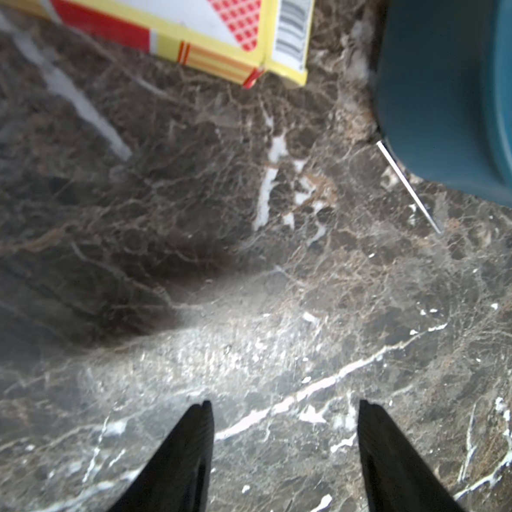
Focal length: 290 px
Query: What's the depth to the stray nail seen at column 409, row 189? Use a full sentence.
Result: The stray nail seen at column 409, row 189 is at a depth of 15.9 cm.
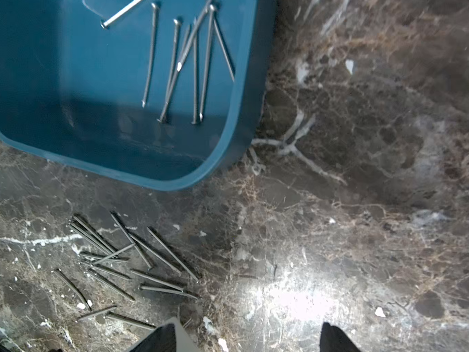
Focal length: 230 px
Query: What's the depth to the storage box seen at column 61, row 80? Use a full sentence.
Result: The storage box seen at column 61, row 80 is at a depth of 23.9 cm.
